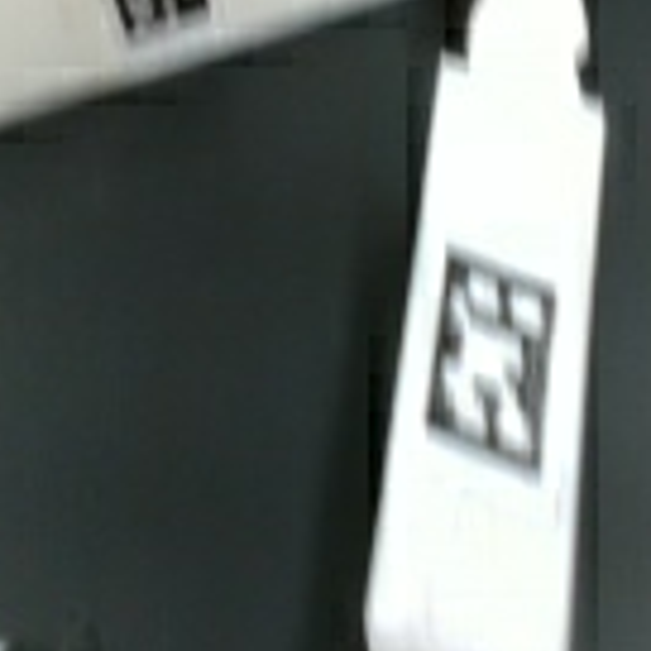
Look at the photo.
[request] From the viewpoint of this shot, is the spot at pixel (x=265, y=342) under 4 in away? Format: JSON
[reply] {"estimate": false}
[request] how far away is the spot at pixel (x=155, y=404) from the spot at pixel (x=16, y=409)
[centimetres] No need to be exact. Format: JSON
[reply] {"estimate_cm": 3}
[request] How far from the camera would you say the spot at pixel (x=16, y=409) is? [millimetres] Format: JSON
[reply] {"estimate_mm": 169}
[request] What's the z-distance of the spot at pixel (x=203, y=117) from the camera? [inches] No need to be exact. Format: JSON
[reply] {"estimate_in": 7}
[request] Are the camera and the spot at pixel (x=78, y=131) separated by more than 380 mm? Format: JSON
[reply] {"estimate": false}
